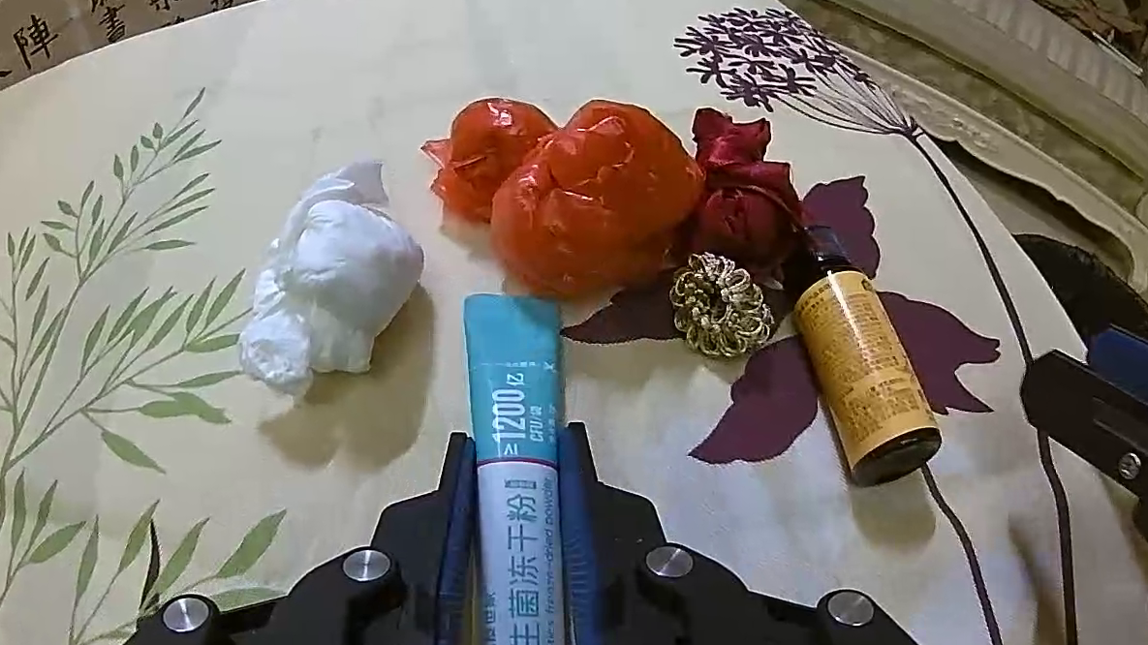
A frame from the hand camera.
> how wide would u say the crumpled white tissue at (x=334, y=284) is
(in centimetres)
3.4
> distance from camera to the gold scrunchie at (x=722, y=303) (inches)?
5.6
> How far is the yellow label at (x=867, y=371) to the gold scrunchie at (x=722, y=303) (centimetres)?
4.0
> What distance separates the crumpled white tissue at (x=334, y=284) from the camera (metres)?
0.127
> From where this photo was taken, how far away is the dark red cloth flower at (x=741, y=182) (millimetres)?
151
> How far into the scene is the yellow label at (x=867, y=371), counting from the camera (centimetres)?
12.2
